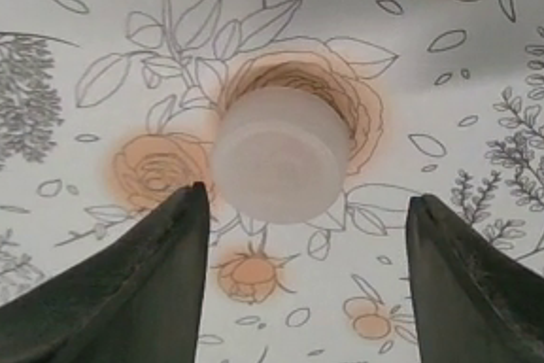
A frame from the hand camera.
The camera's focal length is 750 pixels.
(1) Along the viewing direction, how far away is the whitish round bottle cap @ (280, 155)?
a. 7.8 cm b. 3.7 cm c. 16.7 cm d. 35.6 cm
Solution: c.
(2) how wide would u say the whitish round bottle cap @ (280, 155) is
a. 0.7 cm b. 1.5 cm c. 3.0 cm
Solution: c.
